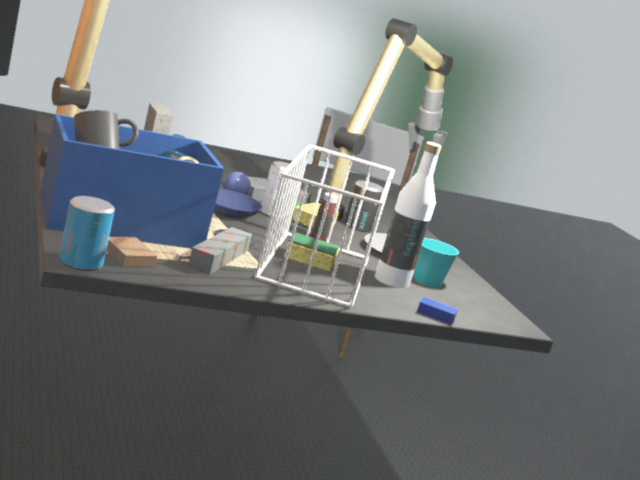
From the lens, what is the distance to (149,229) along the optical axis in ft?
5.865

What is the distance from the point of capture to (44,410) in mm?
2712

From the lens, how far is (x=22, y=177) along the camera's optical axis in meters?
4.718

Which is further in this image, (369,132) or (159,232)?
(369,132)

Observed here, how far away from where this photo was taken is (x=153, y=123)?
7.041 feet

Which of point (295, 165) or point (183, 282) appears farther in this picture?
point (295, 165)

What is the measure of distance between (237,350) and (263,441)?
625 mm

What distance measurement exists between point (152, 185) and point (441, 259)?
0.629 meters

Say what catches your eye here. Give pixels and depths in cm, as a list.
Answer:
- bottle [328,217]: 209.6 cm
- sponge [305,250]: 192.0 cm

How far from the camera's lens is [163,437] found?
274.5 centimetres

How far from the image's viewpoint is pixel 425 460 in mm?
3037

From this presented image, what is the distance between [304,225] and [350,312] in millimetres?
485

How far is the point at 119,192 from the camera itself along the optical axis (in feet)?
5.716

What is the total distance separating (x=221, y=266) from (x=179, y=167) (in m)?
0.201

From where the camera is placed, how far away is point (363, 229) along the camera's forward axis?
89.65 inches

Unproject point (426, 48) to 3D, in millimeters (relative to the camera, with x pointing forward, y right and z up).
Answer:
(2395, 271, 487)

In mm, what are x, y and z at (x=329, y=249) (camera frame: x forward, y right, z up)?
(1929, 19, -19)

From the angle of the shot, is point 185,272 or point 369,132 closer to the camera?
point 185,272
